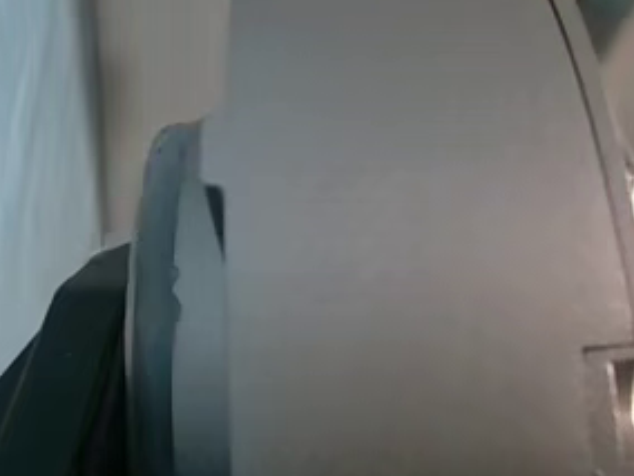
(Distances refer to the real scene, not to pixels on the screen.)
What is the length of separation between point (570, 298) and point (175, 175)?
37mm

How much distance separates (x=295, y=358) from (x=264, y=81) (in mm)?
25

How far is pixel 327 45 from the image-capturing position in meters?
0.078

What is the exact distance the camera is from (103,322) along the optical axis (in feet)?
0.255

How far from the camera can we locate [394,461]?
6.6 centimetres

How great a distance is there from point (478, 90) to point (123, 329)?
0.037m

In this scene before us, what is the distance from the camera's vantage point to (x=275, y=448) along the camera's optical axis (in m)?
0.065

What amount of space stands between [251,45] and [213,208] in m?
0.017

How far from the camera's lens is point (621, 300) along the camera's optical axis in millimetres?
69

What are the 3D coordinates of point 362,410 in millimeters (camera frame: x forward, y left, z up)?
(66, -3, -12)

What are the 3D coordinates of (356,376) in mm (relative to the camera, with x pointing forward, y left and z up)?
(66, -3, -10)

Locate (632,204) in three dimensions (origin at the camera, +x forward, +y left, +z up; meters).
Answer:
(0.072, -0.026, 0.003)

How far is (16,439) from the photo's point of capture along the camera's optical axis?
6.7cm

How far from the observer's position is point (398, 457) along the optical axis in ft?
0.216

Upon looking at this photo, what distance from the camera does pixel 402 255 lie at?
6.9 cm

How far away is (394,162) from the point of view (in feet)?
0.234
